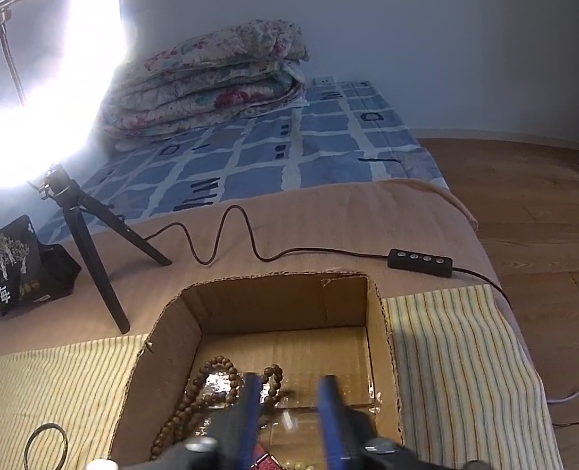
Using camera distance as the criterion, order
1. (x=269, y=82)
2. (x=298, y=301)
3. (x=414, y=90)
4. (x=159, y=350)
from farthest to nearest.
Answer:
1. (x=414, y=90)
2. (x=269, y=82)
3. (x=298, y=301)
4. (x=159, y=350)

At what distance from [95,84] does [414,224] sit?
1.242ft

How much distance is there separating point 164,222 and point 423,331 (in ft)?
1.397

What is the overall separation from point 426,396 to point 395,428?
76 millimetres

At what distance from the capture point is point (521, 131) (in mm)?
1352

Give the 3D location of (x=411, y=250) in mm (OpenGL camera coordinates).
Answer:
(137, -14, -351)

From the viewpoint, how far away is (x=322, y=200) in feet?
1.524

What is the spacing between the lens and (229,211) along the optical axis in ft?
1.625

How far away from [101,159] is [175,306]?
1073 mm

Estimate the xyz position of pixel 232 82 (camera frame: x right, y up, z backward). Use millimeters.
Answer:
(-173, 492, -955)

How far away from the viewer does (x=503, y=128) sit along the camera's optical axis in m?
1.374

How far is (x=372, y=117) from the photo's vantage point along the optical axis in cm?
82.7

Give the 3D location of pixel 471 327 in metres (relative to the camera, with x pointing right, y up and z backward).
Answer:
(0.161, -0.075, -0.248)

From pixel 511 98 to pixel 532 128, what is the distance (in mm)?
212

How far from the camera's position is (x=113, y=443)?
15.5 centimetres

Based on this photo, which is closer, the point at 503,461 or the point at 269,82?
the point at 503,461

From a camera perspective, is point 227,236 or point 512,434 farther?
point 227,236

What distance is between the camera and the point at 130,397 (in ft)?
0.614

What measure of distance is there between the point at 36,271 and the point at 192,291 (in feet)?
1.031

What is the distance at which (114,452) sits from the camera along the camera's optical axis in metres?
0.152

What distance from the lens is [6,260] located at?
375 mm

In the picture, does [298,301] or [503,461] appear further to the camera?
[298,301]

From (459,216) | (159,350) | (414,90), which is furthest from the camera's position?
(414,90)
